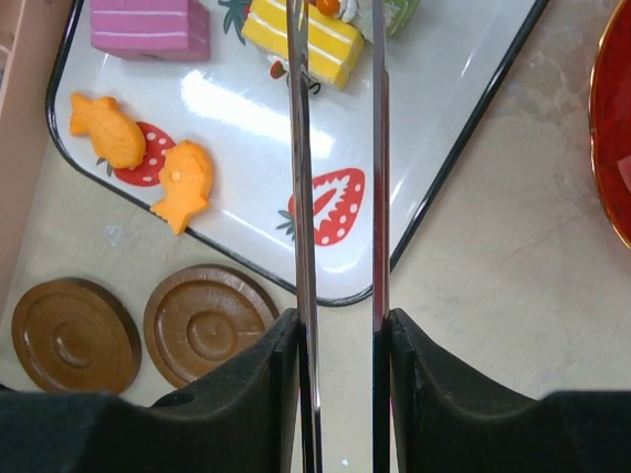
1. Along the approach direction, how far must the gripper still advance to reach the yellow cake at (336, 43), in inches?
6.9
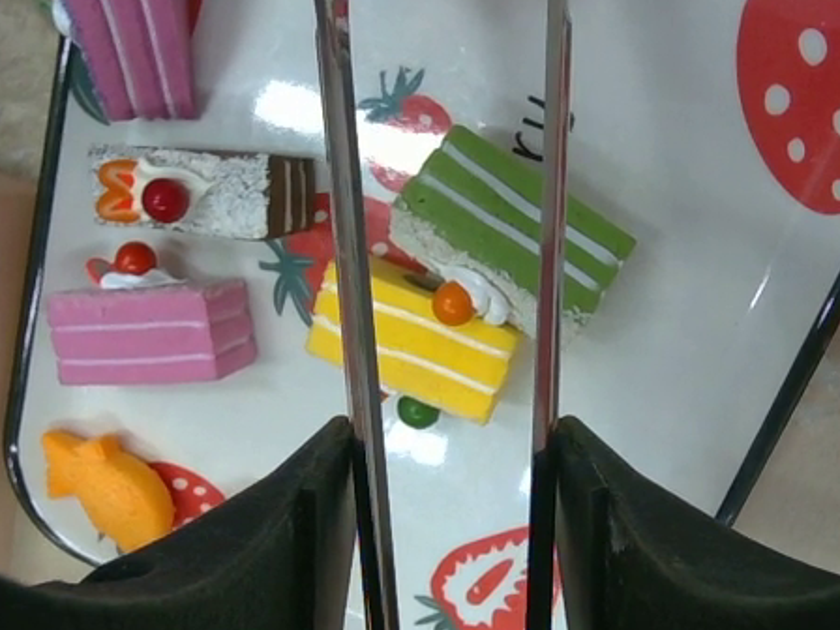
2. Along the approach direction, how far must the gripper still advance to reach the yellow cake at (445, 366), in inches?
2.3
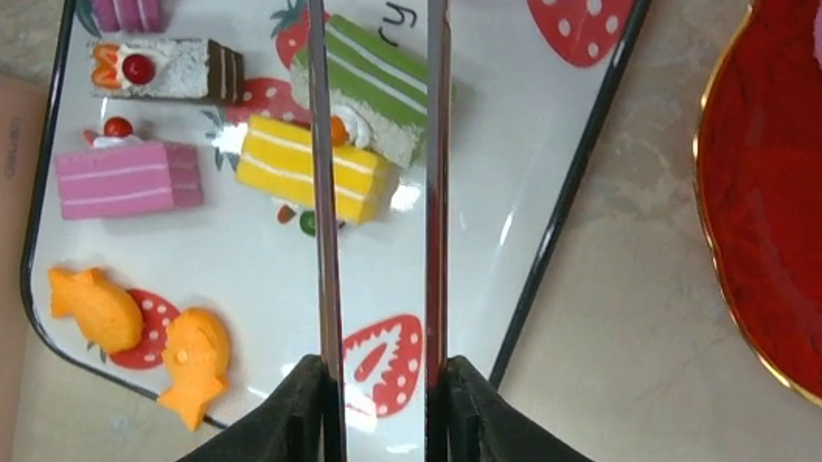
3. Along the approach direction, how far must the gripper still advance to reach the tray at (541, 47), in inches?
6.9
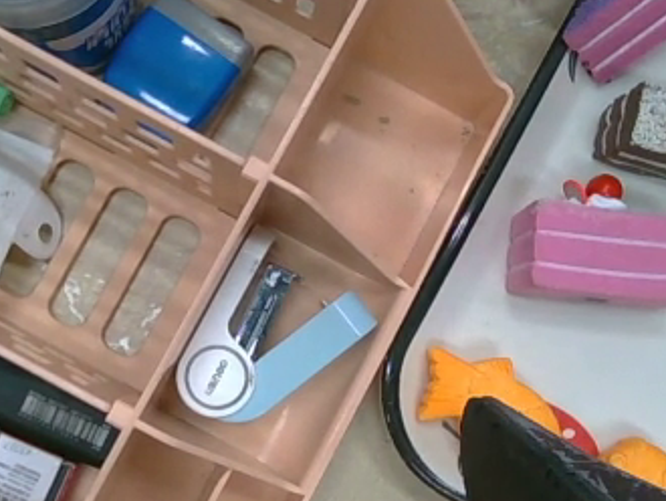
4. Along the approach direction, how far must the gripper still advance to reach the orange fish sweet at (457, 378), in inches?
3.6
